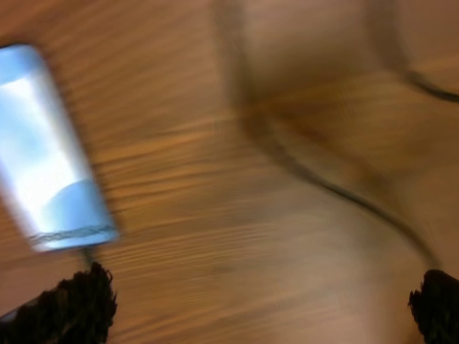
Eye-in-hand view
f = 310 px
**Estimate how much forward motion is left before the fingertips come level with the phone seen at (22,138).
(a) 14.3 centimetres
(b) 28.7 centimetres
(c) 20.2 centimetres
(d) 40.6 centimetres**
a

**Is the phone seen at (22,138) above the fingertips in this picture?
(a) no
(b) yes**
b

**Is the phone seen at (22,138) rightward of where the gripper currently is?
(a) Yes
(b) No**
b

